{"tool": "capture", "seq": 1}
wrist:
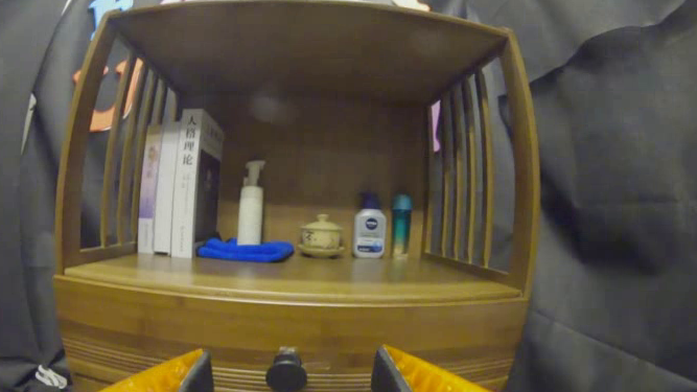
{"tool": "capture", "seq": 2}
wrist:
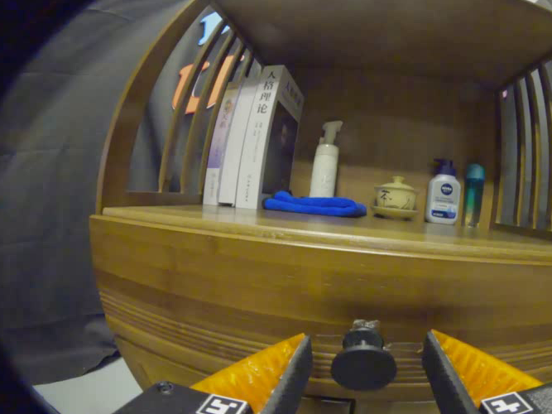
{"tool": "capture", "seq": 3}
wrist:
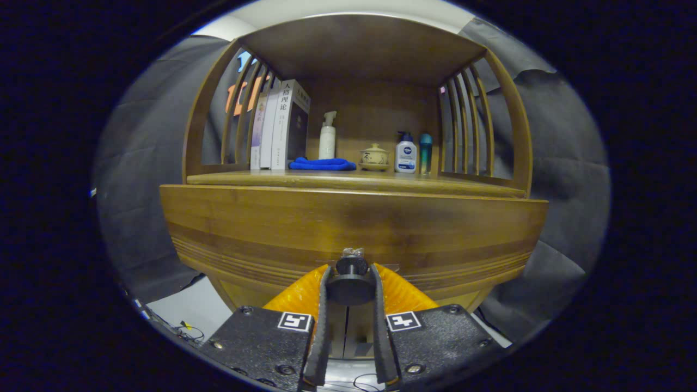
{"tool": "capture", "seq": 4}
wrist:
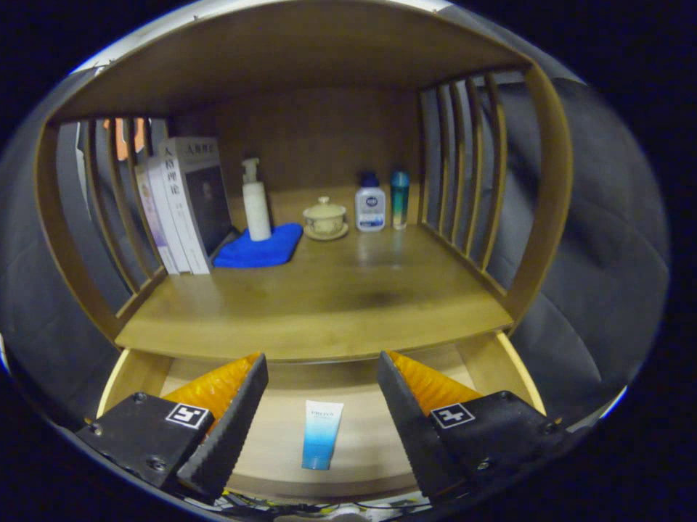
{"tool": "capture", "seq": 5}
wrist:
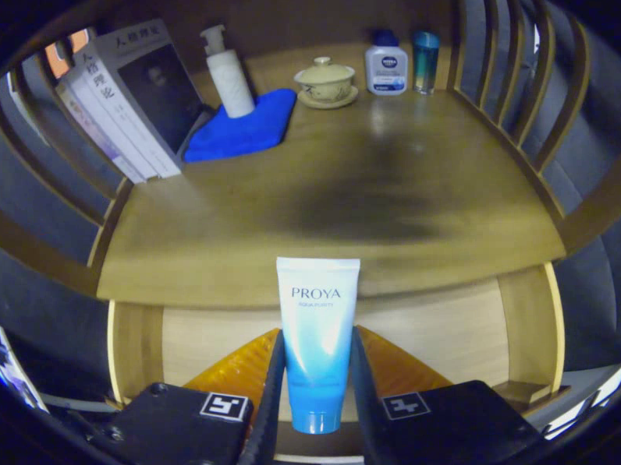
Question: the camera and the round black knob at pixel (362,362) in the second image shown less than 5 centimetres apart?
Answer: no

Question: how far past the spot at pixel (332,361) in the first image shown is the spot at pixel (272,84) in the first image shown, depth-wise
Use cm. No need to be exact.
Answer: 31 centimetres

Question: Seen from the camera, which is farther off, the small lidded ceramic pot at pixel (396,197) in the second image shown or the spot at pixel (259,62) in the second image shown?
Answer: the spot at pixel (259,62) in the second image shown

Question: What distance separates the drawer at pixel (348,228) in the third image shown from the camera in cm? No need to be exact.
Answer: 15 centimetres

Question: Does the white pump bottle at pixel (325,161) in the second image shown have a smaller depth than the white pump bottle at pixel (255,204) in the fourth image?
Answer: no

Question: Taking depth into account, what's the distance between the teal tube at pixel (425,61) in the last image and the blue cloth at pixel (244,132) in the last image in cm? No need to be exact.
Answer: 30 centimetres

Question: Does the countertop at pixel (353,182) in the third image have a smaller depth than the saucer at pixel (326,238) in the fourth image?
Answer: yes

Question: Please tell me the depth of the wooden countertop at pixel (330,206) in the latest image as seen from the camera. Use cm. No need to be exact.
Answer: 23 centimetres

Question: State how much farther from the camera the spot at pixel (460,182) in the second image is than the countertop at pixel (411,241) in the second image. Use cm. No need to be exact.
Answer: 27 centimetres

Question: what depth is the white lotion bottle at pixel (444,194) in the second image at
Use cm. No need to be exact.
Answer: 41 centimetres

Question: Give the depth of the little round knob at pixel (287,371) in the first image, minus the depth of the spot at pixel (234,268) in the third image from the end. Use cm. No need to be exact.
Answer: 9 centimetres

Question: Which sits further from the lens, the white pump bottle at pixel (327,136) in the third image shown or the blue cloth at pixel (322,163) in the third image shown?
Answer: the white pump bottle

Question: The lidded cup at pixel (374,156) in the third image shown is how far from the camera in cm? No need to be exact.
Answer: 43 centimetres

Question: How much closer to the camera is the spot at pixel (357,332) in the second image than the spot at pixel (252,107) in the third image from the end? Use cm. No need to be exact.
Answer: 19 centimetres

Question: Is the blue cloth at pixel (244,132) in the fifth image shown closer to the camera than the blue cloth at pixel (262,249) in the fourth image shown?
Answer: yes

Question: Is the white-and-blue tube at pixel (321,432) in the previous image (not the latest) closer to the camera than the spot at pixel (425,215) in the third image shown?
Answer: no

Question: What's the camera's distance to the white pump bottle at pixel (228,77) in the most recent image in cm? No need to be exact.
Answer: 27 centimetres

